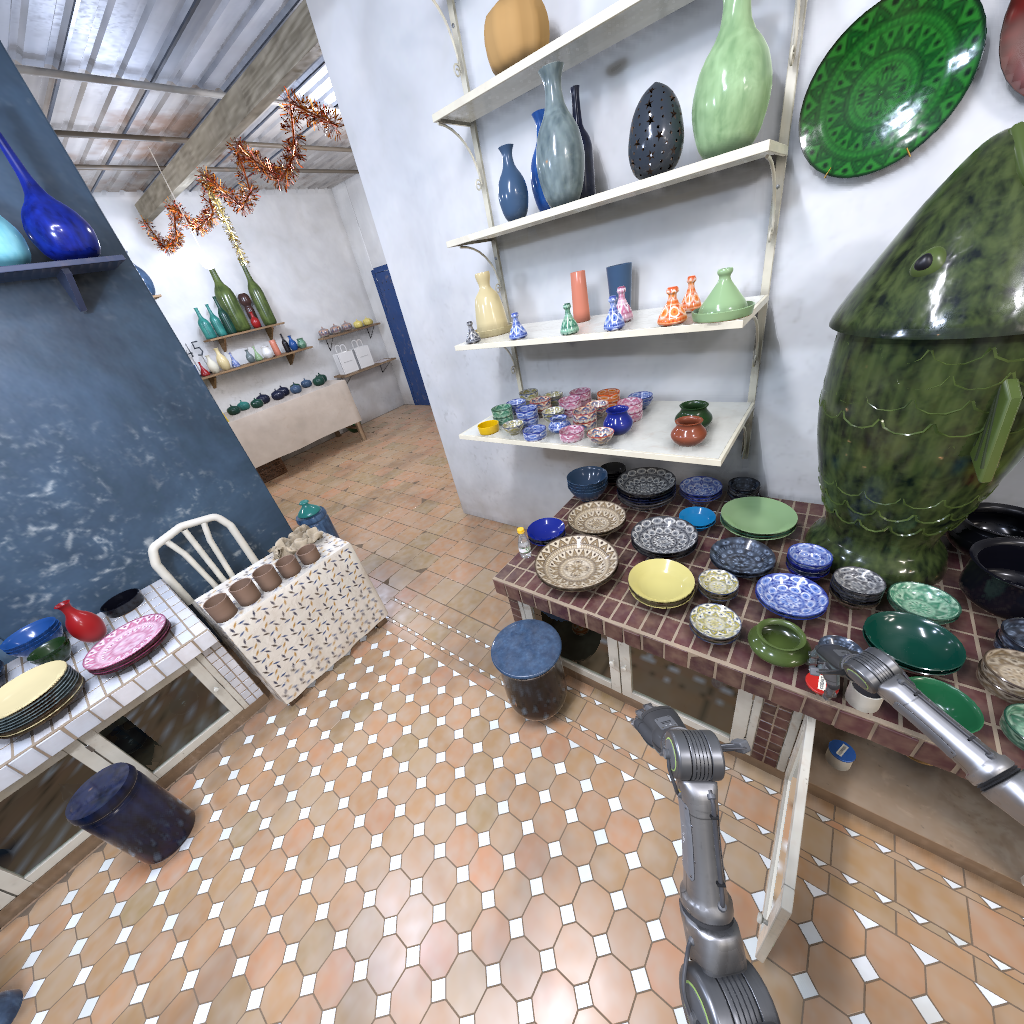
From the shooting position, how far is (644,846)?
1348 mm

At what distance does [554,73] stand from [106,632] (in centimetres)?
303.5

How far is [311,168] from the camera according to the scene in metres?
4.659

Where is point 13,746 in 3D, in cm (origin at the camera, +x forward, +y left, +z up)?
(148.1, 187.2, -88.1)

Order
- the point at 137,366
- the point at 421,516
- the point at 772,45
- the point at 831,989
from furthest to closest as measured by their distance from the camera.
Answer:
the point at 421,516 → the point at 137,366 → the point at 772,45 → the point at 831,989

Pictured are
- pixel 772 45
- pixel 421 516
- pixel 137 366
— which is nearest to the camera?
pixel 772 45

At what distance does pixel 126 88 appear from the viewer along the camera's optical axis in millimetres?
2517

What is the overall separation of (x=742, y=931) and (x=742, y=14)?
2512 millimetres

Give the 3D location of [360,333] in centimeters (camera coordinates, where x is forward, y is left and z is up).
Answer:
(635.5, 244.2, 287.7)

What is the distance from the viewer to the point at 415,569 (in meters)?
2.933

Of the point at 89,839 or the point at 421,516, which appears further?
the point at 421,516

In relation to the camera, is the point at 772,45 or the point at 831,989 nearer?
the point at 831,989

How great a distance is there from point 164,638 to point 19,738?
0.507 m

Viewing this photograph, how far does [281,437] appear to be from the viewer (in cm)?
494.0

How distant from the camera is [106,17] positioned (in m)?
1.972

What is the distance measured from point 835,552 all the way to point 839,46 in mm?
1480

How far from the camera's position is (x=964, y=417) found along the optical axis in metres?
0.966

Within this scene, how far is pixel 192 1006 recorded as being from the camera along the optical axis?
123.6 centimetres

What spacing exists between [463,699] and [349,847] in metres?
0.685

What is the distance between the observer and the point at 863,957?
106.6 centimetres

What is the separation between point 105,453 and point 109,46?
7.322ft

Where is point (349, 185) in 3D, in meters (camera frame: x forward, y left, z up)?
(5.401, 2.226, 4.472)

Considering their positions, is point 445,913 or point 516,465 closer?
point 445,913
